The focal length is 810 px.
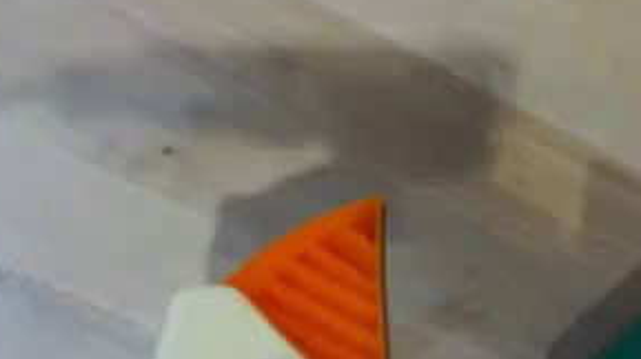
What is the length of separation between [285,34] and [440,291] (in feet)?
0.38

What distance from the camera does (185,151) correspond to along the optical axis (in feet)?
1.00

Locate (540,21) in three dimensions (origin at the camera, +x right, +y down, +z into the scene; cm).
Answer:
(8.6, -6.2, 31.0)

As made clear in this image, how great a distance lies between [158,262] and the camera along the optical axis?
305 millimetres

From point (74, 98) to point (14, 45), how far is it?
0.03m

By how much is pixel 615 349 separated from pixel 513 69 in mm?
114

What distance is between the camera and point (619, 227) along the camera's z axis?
1.028 feet

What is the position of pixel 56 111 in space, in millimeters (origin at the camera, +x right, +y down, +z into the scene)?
(-95, -24, 302)

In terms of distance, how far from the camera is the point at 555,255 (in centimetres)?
31.3

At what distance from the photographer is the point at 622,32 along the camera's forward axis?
0.31 m

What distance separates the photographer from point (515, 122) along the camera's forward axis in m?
0.31

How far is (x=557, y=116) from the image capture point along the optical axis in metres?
0.31

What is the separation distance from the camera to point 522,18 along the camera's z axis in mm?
309

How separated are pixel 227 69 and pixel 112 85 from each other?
42 millimetres

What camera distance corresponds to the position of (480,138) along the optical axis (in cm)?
31.0

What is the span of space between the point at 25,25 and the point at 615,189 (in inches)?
9.07

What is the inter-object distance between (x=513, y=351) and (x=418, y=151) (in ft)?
0.29

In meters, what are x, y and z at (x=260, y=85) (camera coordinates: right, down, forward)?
(-0.022, -0.035, 0.305)
